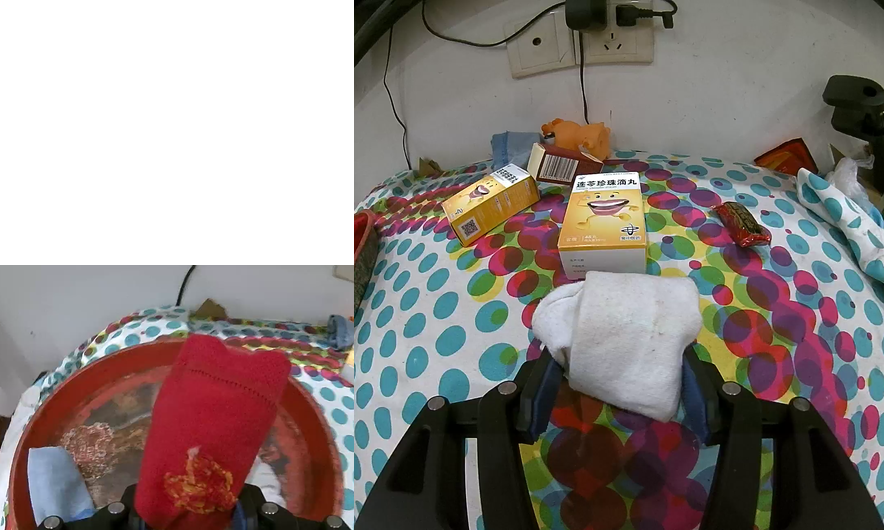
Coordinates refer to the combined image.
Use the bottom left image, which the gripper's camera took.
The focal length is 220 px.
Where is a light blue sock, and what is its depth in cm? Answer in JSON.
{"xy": [57, 481], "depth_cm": 16.4}
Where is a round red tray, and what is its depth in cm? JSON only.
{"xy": [324, 432], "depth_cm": 17.8}
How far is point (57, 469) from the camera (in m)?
0.17
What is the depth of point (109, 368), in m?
0.28
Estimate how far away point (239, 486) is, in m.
0.08
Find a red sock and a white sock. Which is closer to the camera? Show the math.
Red sock: at (213, 425), depth ≈ 7.8 cm
White sock: at (265, 477), depth ≈ 15.5 cm
Comparison: 7.8 < 15.5
Answer: red sock
